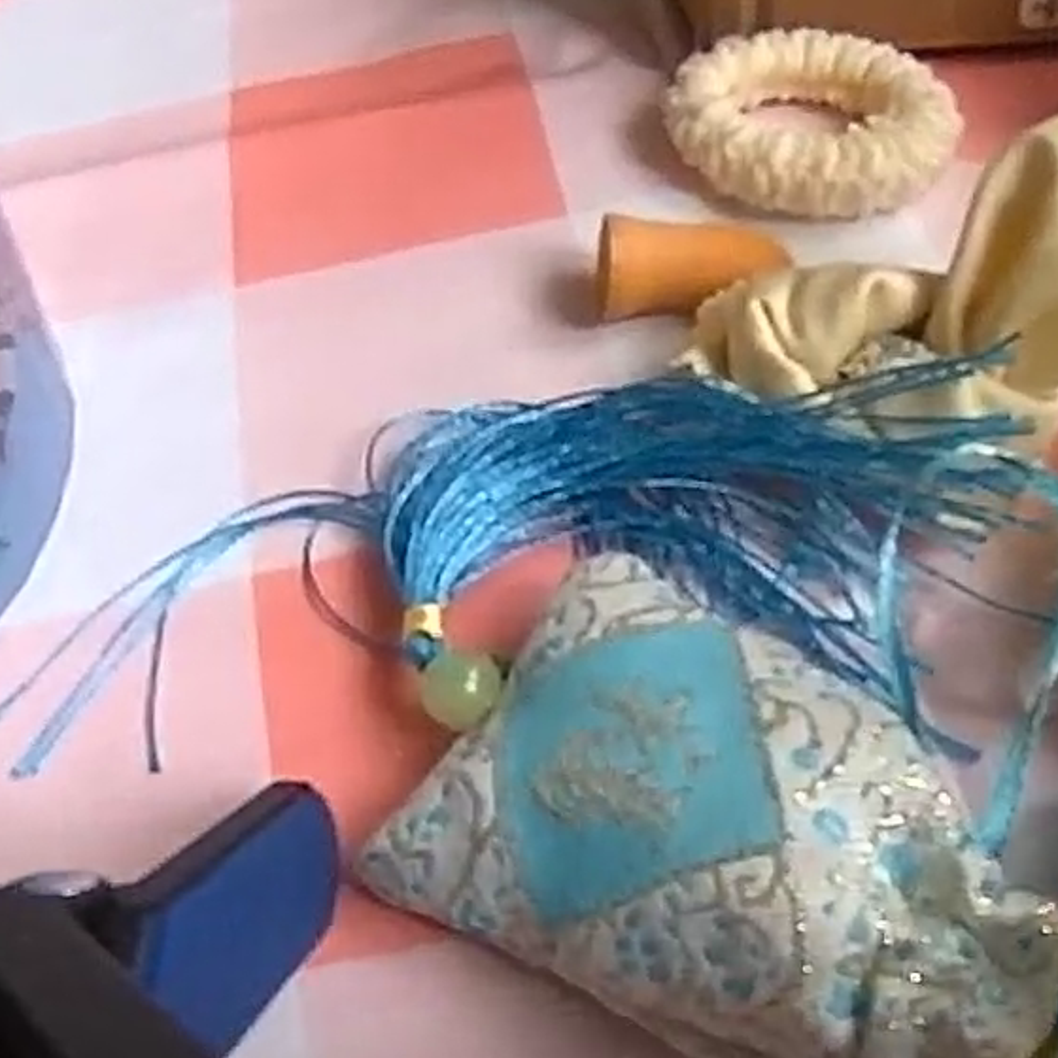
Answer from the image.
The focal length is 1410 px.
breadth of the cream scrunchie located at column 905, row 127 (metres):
0.049
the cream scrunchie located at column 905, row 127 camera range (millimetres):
224
